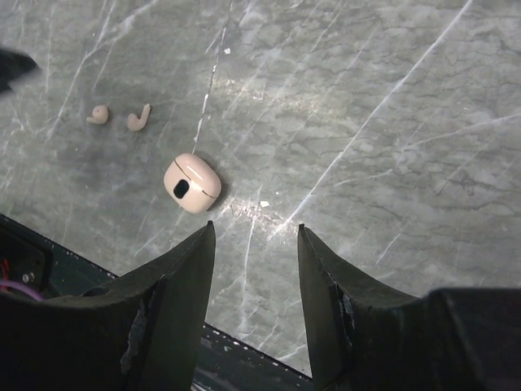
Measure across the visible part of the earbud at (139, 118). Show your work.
Real size ≈ 2.6 cm
Endpoints: (127, 126), (149, 113)
Size in pixels = √((149 − 127)² + (126 − 113)²) = 26 px
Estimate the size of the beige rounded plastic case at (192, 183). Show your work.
Real size ≈ 5.2 cm
Endpoints: (172, 163), (212, 203)
Size in pixels = √((212 − 172)² + (203 − 163)²) = 57 px
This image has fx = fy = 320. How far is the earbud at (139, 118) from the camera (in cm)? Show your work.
Distance from the camera = focal length × real size ÷ size in pixels = 320 × 2.6 ÷ 26 = 32.0 cm
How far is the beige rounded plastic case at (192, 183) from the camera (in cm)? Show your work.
Distance from the camera = focal length × real size ÷ size in pixels = 320 × 5.2 ÷ 57 = 29.2 cm
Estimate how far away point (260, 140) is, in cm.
28.5
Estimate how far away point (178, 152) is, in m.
0.314
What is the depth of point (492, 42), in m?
0.222
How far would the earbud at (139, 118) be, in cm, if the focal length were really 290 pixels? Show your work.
Distance from the camera = focal length × real size ÷ size in pixels = 290 × 2.6 ÷ 26 = 29.0 cm
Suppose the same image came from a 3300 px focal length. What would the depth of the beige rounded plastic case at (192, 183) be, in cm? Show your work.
Distance from the camera = focal length × real size ÷ size in pixels = 3300 × 5.2 ÷ 57 = 301.1 cm
